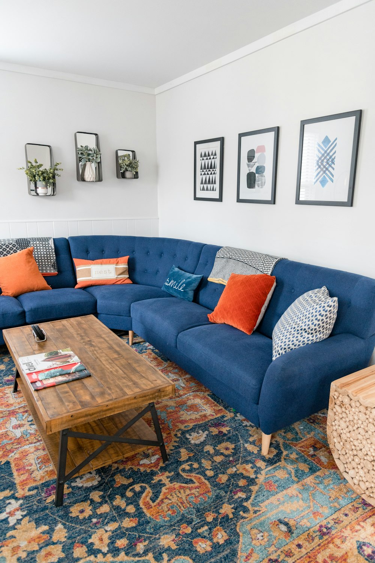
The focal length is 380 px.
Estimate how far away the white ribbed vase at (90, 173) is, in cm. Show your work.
Endpoints: (89, 162), (89, 181)
Real size ≈ 20.8 cm
Apparent size = 181 - 162 = 19 px
Depth = focal length * real size / apparent size = 380 * 20.8 / 19 = 416.0 cm
